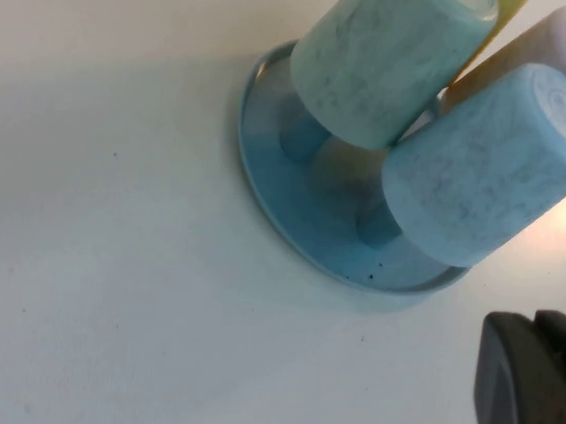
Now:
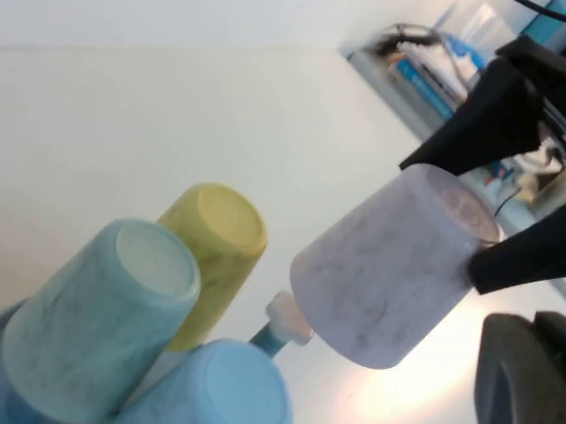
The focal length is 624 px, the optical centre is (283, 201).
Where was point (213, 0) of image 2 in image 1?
out of view
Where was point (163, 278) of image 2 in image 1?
out of view
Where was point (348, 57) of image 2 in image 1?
out of view
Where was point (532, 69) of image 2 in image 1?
out of view
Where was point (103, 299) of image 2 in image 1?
[405, 11]
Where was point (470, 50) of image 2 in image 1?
out of view
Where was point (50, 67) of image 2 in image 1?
out of view
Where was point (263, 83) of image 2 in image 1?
out of view
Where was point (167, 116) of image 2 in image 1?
out of view
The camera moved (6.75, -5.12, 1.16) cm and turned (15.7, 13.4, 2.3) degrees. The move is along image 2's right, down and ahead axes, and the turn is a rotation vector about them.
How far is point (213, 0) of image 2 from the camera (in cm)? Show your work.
Same point in image 1: out of view, so can't triangulate
Depth by eye: about 76.4 cm
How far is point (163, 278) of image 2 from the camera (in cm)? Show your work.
Same point in image 1: out of view, so can't triangulate
Depth by eye: about 29.8 cm
